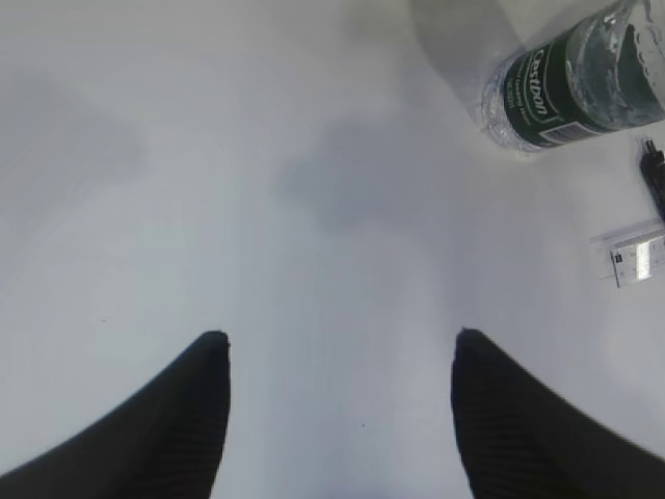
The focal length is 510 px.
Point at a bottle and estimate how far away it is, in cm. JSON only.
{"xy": [589, 83], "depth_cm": 24.3}
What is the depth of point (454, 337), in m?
0.327
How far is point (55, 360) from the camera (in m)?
0.271
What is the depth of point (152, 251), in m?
0.283
